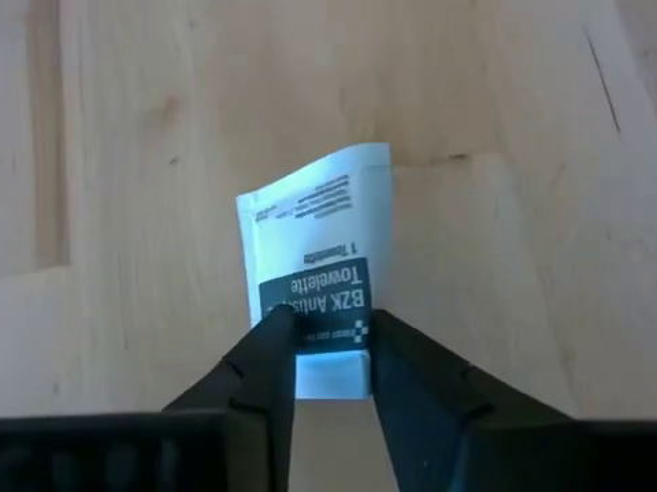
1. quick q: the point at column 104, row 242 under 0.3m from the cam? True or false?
true
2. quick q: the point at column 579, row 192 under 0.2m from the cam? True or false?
true
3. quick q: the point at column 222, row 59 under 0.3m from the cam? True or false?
true
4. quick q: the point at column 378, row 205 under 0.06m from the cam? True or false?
false
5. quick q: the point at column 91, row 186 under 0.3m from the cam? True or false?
true
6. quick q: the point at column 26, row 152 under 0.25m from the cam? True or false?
true
